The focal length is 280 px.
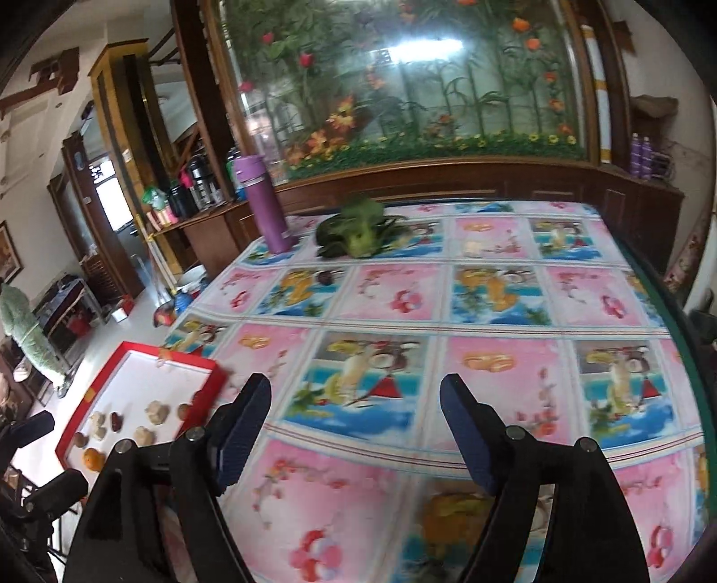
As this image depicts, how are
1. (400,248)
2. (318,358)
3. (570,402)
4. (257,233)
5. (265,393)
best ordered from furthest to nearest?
(257,233), (400,248), (318,358), (570,402), (265,393)

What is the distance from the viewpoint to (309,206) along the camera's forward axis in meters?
1.394

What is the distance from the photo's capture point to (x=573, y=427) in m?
0.163

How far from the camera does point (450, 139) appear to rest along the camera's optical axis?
41.91 inches

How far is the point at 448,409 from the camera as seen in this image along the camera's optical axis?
0.103 meters

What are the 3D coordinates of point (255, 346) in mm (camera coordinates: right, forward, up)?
(-133, 348, -57)

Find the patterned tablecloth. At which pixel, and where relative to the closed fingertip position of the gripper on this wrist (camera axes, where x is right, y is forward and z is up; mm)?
(493, 287), offset (180, 200, 57)

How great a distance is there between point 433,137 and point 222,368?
4.173 ft

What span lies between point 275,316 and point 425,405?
249 mm

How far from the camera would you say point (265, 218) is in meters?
0.532

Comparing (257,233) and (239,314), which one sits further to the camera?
(257,233)

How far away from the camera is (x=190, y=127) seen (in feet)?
12.394

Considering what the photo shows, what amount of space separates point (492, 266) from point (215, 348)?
1.385 feet

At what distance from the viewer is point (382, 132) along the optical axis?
115.2 centimetres

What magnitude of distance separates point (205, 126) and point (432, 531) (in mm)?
1846

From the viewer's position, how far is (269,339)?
0.351 meters

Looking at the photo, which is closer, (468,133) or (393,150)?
(468,133)

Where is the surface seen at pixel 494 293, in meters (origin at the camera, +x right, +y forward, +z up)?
(0.176, 0.319, 0.012)
